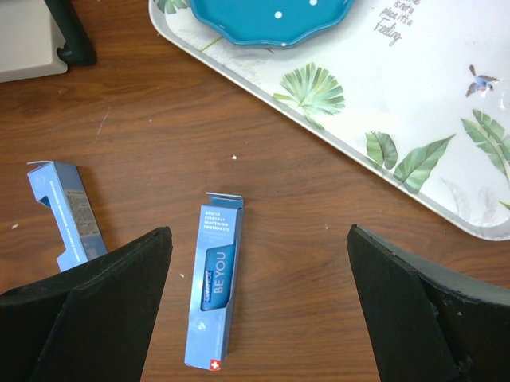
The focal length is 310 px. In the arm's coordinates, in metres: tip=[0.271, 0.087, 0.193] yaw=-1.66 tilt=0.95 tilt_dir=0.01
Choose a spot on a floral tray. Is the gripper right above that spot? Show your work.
Floral tray: at (401, 87)
Where the gripper would land: (283, 224)
Error right in the picture ≈ 0.118 m
Error up in the picture ≈ 0.136 m
Picture right, in the arm's axes = (cos(yaw), sin(yaw)) = (cos(-1.66), sin(-1.66)) = (-0.089, -0.996)
Picture up, in the arm's axes = (-sin(yaw), cos(yaw)) = (0.996, -0.089)
Move = error right × picture right + error up × picture up = 0.118 × (-0.089, -0.996) + 0.136 × (0.996, -0.089) = (0.125, -0.130) m
Goal = tip + move = (0.271, 0.087) + (0.125, -0.130) = (0.396, -0.043) m
Distance to move = √(0.125² + (-0.130)²) = 0.180 m
Lined up (within 0.02 m)? 0.180 ≥ 0.02, so no
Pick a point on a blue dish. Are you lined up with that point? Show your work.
Blue dish: at (275, 23)
Where the gripper would land: (283, 224)
Error right in the picture ≈ -0.005 m
Error up in the picture ≈ 0.202 m
Picture right, in the arm's axes = (cos(yaw), sin(yaw)) = (cos(-1.66), sin(-1.66)) = (-0.089, -0.996)
Picture up, in the arm's axes = (-sin(yaw), cos(yaw)) = (0.996, -0.089)
Move = error right × picture right + error up × picture up = -0.005 × (-0.089, -0.996) + 0.202 × (0.996, -0.089) = (0.202, -0.013) m
Goal = tip + move = (0.271, 0.087) + (0.202, -0.013) = (0.473, 0.074) m
Distance to move = √(0.202² + (-0.013)²) = 0.202 m
Lined up (within 0.02 m)? 0.202 ≥ 0.02, so no
